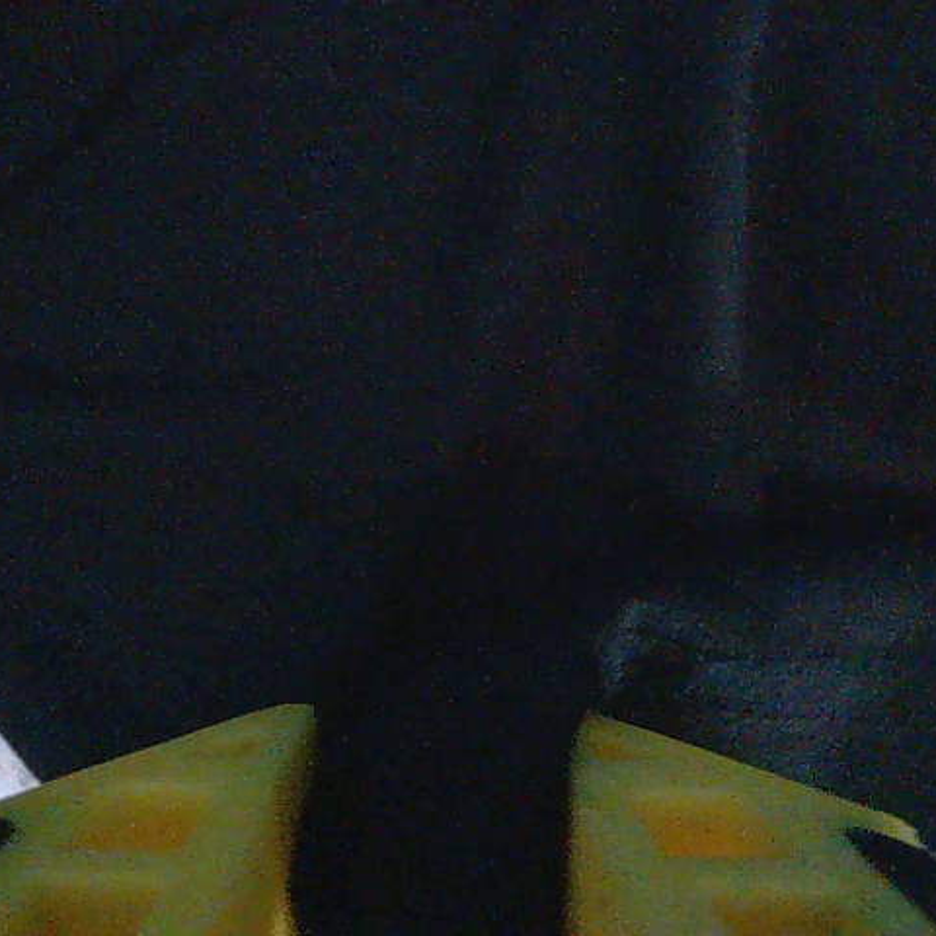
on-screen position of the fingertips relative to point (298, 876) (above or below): above
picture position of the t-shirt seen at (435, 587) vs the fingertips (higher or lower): higher
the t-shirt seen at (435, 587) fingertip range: 2.2 centimetres
